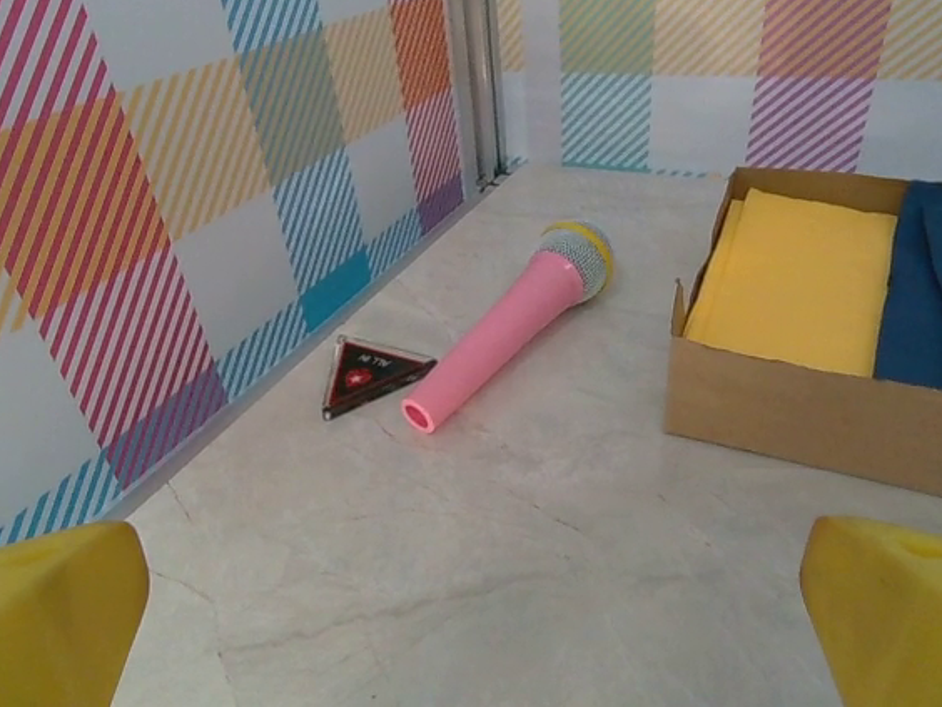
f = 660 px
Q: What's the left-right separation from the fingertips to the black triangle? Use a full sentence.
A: The side-to-side move that centers the gripper on the black triangle is 5.2 cm to the left.
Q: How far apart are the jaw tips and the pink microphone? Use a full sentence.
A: The straight-line distance between the gripper tips and the pink microphone is 27.0 cm.
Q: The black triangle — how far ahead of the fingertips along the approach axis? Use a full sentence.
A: Projected onto the approach axis, the distance from the fingertips to the black triangle comes to 24.3 cm.
